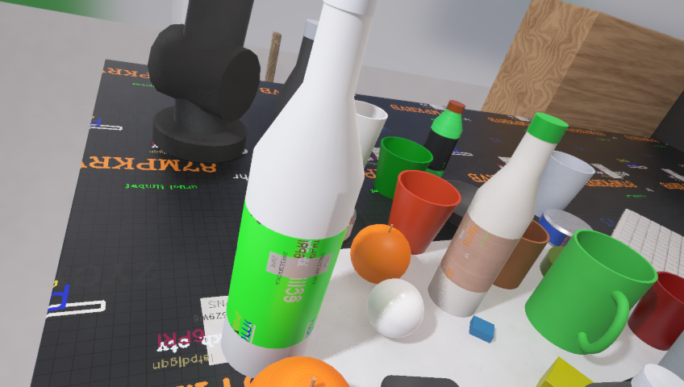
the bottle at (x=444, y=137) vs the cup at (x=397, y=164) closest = cup
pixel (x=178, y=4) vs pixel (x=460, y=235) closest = pixel (x=460, y=235)
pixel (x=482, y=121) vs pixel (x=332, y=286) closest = pixel (x=332, y=286)
